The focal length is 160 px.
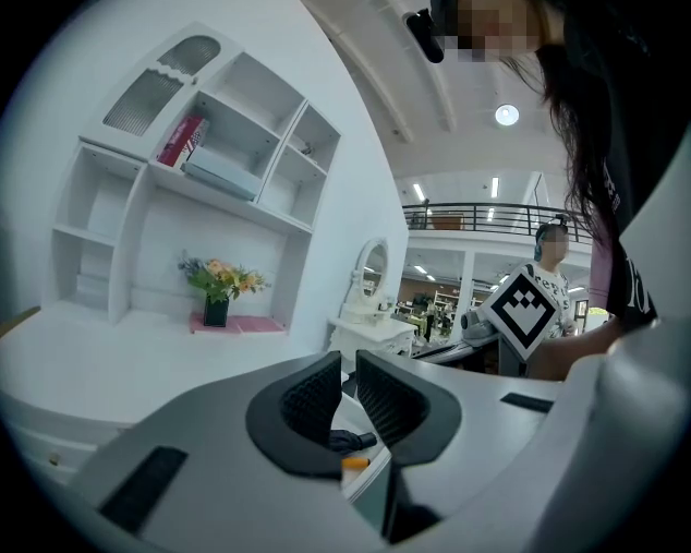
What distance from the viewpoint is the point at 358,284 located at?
1465mm

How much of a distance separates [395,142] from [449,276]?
537.3cm

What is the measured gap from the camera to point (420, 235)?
13.895ft

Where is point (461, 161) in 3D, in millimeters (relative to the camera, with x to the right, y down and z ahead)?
(3609, -3555, 3841)

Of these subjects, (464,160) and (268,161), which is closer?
(268,161)

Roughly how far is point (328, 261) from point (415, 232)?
3876mm

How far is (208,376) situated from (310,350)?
939 mm

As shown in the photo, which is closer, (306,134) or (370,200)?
(306,134)

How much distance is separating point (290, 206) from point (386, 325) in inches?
50.62

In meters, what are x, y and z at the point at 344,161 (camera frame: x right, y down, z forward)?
(-0.005, -0.909, 1.146)

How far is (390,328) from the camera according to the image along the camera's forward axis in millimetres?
1402

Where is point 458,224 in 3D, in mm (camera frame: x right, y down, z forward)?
(3008, -1390, 3770)

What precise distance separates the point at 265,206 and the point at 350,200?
0.856m

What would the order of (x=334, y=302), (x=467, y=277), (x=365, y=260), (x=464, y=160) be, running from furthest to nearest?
(x=464, y=160), (x=467, y=277), (x=365, y=260), (x=334, y=302)

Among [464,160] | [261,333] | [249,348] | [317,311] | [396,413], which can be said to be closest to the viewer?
[396,413]

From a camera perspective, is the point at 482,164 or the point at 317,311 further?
the point at 482,164

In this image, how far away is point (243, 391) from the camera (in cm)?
5.8

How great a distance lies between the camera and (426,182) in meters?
4.795

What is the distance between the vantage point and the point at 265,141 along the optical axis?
552 mm

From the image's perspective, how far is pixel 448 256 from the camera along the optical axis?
14.392 feet

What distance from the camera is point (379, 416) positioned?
3.16 inches

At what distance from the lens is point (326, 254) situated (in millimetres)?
1175

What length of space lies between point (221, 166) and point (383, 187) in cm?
166.3
